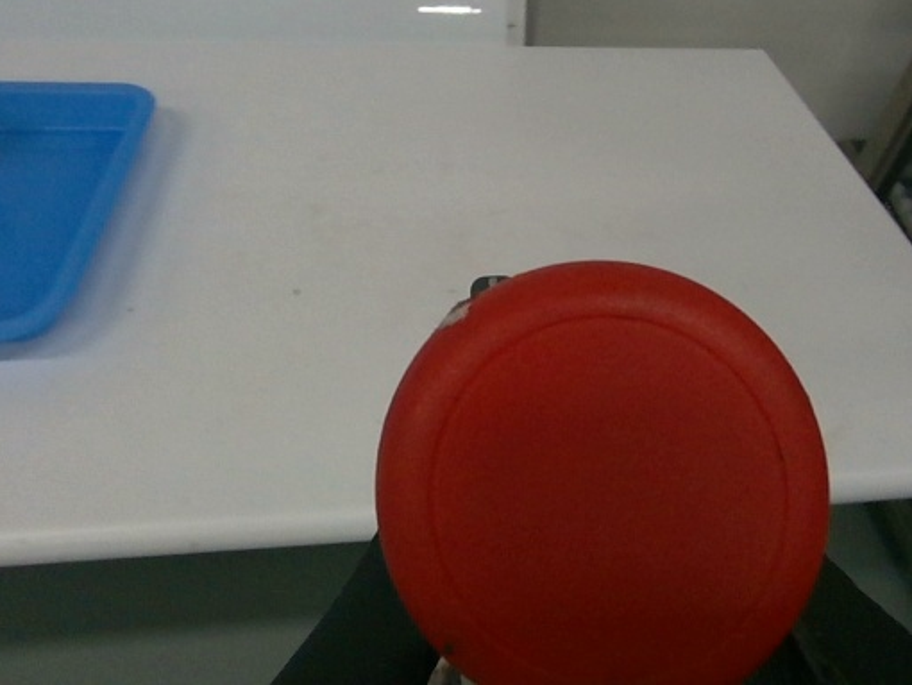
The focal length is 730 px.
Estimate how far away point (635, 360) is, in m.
0.064
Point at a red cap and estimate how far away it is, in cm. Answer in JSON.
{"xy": [605, 498], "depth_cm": 6.4}
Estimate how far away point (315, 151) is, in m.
0.578
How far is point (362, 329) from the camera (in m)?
0.453
